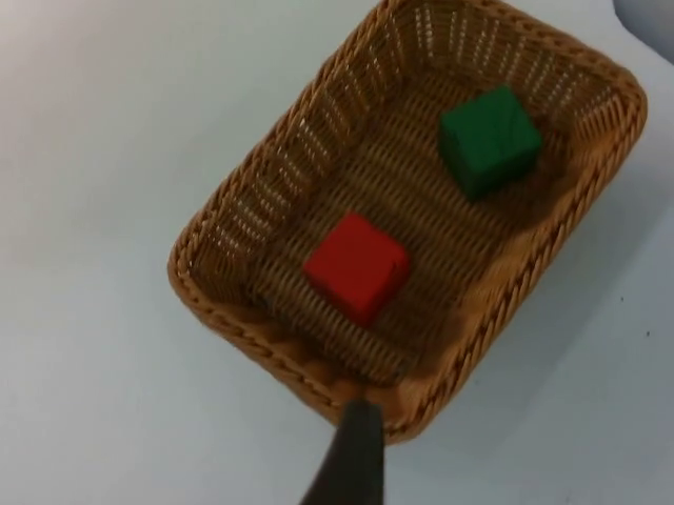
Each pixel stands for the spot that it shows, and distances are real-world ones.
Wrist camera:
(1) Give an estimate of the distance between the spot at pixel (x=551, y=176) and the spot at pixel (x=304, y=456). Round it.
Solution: 26cm
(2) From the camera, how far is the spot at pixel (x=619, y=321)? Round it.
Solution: 43cm
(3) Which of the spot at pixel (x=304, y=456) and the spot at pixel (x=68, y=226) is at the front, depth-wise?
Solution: the spot at pixel (x=304, y=456)
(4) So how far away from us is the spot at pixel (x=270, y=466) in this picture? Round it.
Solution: 42cm
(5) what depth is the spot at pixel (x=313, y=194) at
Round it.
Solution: 47cm
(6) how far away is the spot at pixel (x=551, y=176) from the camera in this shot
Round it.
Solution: 46cm
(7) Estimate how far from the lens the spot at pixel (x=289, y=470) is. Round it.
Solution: 42cm
